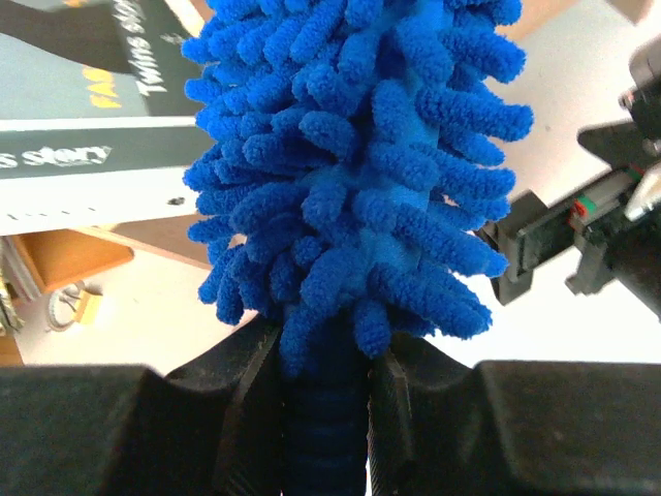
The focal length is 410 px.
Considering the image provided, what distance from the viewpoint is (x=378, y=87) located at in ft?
0.300

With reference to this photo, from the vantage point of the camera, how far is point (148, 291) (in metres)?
0.639

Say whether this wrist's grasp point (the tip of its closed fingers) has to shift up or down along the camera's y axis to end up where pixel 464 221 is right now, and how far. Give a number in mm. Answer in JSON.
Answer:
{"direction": "up", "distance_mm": 25}

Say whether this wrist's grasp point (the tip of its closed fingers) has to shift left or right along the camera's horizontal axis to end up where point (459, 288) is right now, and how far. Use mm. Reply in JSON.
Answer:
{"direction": "right", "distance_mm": 36}

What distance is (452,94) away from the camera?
0.092 meters

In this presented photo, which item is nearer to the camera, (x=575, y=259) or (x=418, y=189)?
(x=418, y=189)

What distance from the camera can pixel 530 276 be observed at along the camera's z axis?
0.793 feet

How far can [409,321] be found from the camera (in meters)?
0.103

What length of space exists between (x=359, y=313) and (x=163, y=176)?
8.99 inches

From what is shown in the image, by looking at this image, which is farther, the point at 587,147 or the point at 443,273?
the point at 587,147

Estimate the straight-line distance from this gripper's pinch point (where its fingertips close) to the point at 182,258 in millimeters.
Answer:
347

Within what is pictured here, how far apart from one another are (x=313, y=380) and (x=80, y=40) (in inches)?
10.85

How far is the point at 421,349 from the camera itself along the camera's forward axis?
3.52 inches

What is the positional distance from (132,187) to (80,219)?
0.040 meters

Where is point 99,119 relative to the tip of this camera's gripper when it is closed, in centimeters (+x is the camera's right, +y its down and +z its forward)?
(-13.2, -9.2, 8.3)

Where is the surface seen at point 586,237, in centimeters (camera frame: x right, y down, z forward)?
(12.1, -0.5, 19.0)

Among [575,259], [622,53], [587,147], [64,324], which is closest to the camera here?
[587,147]

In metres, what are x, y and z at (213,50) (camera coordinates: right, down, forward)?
(-0.031, -0.053, 0.108)

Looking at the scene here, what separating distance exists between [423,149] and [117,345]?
674 mm

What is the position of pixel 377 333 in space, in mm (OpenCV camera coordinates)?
(11, 19, 92)

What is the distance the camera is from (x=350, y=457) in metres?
0.101

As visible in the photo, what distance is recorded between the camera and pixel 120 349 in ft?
2.076

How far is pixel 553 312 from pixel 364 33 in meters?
0.422

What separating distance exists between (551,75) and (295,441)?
0.537 meters

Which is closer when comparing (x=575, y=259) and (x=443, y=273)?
(x=443, y=273)

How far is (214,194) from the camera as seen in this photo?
0.361ft

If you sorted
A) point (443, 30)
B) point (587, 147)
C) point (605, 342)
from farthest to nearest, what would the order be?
point (605, 342), point (587, 147), point (443, 30)
